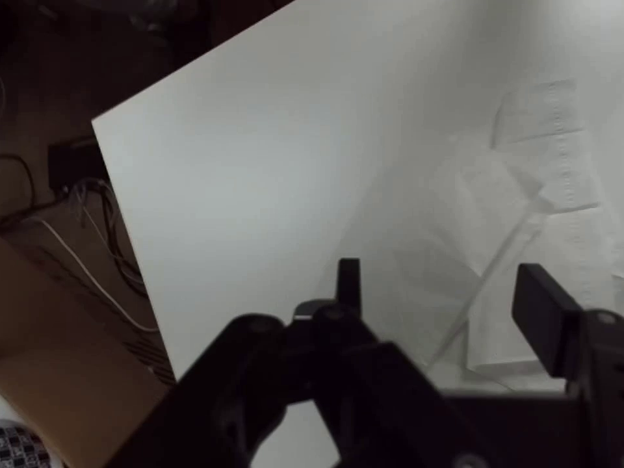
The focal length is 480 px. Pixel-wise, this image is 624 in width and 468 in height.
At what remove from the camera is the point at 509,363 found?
0.343 m

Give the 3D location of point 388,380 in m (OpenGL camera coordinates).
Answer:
(0.015, -0.028, -0.090)

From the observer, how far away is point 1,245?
118.8cm

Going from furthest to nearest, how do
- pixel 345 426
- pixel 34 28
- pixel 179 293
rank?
pixel 34 28 > pixel 179 293 > pixel 345 426

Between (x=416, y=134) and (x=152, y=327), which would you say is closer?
(x=416, y=134)

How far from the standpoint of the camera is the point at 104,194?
1382 mm

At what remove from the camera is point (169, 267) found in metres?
0.456

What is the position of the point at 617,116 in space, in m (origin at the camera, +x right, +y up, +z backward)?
(0.231, 0.089, -0.343)

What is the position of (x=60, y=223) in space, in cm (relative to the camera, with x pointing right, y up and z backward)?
(-70.6, 2.8, -141.5)

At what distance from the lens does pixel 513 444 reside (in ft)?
0.264

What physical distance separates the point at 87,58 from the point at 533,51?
4.673 ft

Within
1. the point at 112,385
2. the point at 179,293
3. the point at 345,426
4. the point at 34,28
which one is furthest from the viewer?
the point at 34,28

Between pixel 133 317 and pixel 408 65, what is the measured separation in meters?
1.120

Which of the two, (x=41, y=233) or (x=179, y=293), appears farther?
(x=41, y=233)

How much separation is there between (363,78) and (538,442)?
374 mm

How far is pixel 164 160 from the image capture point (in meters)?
0.470

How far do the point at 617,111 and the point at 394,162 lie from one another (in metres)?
0.173

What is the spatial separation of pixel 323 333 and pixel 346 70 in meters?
0.347

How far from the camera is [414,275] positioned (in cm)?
38.0

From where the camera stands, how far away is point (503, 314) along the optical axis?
34.9 cm

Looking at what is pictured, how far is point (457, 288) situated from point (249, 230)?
7.40 inches

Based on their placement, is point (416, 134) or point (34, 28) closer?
point (416, 134)

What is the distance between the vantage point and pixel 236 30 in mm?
1284
